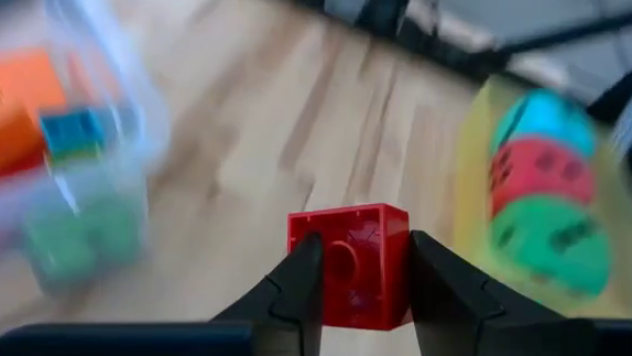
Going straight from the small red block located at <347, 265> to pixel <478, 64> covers 518 mm.
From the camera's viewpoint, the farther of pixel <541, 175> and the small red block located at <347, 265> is pixel <541, 175>.
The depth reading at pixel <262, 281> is 74 mm.
